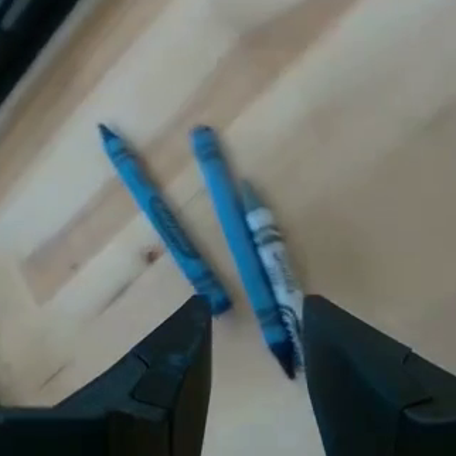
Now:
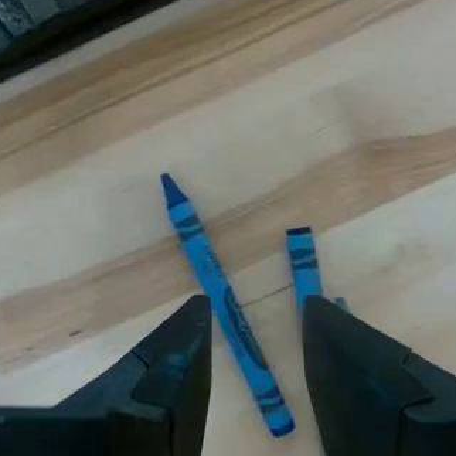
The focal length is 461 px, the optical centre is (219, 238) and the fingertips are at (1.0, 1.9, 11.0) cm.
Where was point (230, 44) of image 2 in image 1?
out of view
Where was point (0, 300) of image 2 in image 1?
[30, 255]
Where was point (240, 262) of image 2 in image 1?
[168, 176]
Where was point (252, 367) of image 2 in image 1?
[186, 259]
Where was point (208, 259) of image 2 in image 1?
[141, 181]
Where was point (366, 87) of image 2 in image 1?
out of view
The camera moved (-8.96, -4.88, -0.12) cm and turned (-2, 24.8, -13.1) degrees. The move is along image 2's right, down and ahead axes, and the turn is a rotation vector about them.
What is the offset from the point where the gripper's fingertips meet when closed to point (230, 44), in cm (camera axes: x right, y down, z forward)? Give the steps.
Same point in image 1: out of view, so can't triangulate
Depth: about 15.3 cm
Right of the camera = (x - centre x) * depth / focal length = (230 - 219) * 15.3 / 461 = 0.4 cm
Down from the camera = (y - centre y) * depth / focal length = (44 - 238) * 15.3 / 461 = -6.4 cm
From the fingertips = (right, down, depth) - fingertips = (0.4, -6.4, 15.3) - (1.0, 1.9, 11.0) = (-0.6, -8.3, 4.3) cm
Would the fingertips close on that exact spot? no
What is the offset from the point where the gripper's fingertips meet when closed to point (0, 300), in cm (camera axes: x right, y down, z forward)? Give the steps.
Same point in image 1: (30, 255)
Lens distortion: small
With the camera's turn undone = (30, 255) rotated by (2, -24.8, 13.1) degrees = (-271, 155)
Disparity in x = -271 - 0 = -271 px
Pixels from centre = -271 - 219 = -490 px
Depth = (focal length * move right - pixels from centre * move ahead) / disparity = (461 * (-8.96) - (-490) * (-0.12)) / (-271) = (-4130.56 - 58.8) / (-271) = -4189.36 / (-271) = 15.5 cm
Right of the camera = (x - centre x) * depth / focal length = (0 - 219) * 15.5 / 461 = -7.4 cm
Down from the camera = (y - centre y) * depth / focal length = (300 - 238) * 15.5 / 461 = 2.1 cm
From the fingertips = (right, down, depth) - fingertips = (-7.4, 2.1, 15.5) - (1.0, 1.9, 11.0) = (-8.4, 0.2, 4.5) cm
Would the fingertips close on that exact spot? no
